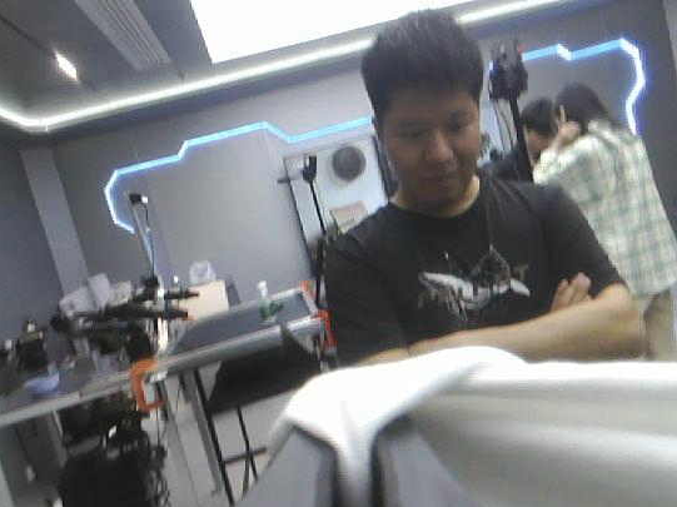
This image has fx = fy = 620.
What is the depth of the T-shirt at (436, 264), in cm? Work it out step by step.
True size: about 41.8 cm
Edges: (327, 291), (590, 227)
Size in pixels = sqrt((590 - 327)^2 + (291 - 227)^2) = 271 px
Distance = focal length * true size / size in pixels = 620 * 41.8 / 271 = 95.6 cm
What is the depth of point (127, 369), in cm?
252.0
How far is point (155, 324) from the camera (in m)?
2.648
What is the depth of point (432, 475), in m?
0.085
